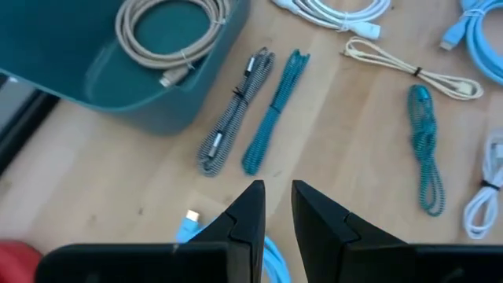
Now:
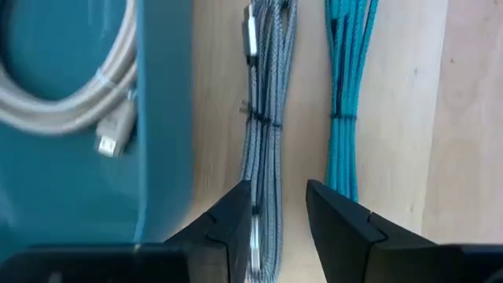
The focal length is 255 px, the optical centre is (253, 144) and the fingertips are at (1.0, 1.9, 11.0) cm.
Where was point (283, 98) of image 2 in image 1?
[253, 93]
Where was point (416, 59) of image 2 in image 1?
[312, 103]
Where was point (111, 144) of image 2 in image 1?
[166, 82]
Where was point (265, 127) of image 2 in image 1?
[241, 101]
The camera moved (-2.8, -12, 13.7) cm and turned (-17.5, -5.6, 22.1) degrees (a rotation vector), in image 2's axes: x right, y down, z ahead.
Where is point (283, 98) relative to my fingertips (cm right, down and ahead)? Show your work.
Same point in image 1: (253, 93)
Lens distortion: small
With the camera's turn undone = (253, 93) rotated by (17.5, 5.6, -22.1) degrees = (241, 5)
Shift in y = 5 - 98 = -93 px
Pixels from centre = 5 - 144 = -139 px
Depth = (focal length * move down - pixels from centre * move ahead) / shift = (255 * (-12) - (-139) * 13.7) / (-93) = (-3060 - (-1904.3)) / (-93) = -1155.7 / (-93) = 12.4 cm
Right of the camera = (x - centre x) * depth / focal length = (283 - 253) * 12.4 / 255 = 1.5 cm
Down from the camera = (y - centre y) * depth / focal length = (98 - 144) * 12.4 / 255 = -2.2 cm
Offset = (right, down, depth) - fingertips = (1.5, -2.2, 12.4) - (1.0, 1.9, 11.0) = (0.5, -4.1, 1.4) cm
Between the fingers? no
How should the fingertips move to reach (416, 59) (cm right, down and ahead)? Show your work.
Same point in image 1: (312, 103)
Lens distortion: small
With the camera's turn undone = (312, 103) rotated by (17.5, 5.6, -22.1) degrees = (308, -13)
Shift in x = 308 - 416 = -108 px
Pixels from centre = 308 - 253 = 55 px
Depth = (focal length * move right - pixels from centre * move ahead) / shift = (255 * (-2.8) - 55 * 13.7) / (-108) = (-714 - 753.5) / (-108) = -1467.5 / (-108) = 13.6 cm
Right of the camera = (x - centre x) * depth / focal length = (416 - 253) * 13.6 / 255 = 8.7 cm
Down from the camera = (y - centre y) * depth / focal length = (59 - 144) * 13.6 / 255 = -4.5 cm
Offset = (right, down, depth) - fingertips = (8.7, -4.5, 13.6) - (1.0, 1.9, 11.0) = (7.7, -6.4, 2.6) cm
Between the fingers? no
